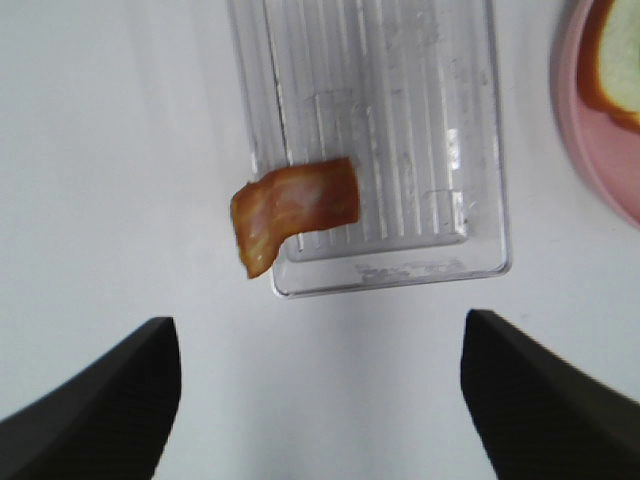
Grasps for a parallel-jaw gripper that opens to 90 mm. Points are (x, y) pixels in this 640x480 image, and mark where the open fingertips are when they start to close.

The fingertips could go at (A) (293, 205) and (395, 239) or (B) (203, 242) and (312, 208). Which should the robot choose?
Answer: B

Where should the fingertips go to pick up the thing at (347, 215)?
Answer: [[247, 151], [275, 289]]

